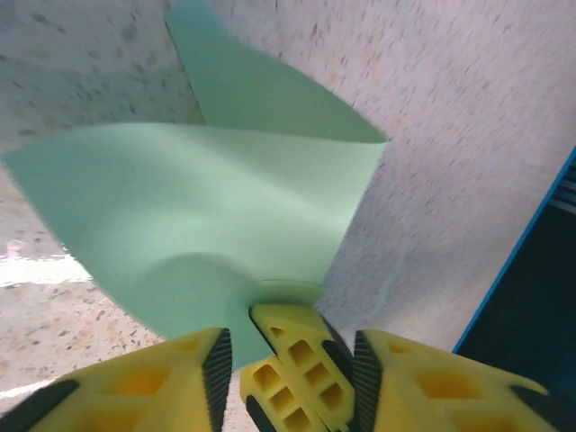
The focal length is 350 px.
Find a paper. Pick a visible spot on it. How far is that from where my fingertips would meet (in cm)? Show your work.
Where the fingertips would meet: at (292, 344), depth ~ 9.3 cm
Paper: at (181, 216), depth ~ 14.2 cm
Forward = object depth - fingertip depth = 14.2 - 9.3 = 4.9 cm
Right of the fingertips ~ -4.4 cm
Down from the fingertips ~ -3.4 cm
Total distance = sqrt(forward**2 + right**2 + down**2) = sqrt(4.9**2 + (-4.4)**2 + (-3.4)**2) = 7.4 cm
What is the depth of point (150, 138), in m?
0.12
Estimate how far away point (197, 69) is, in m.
0.12
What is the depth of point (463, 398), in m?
0.06
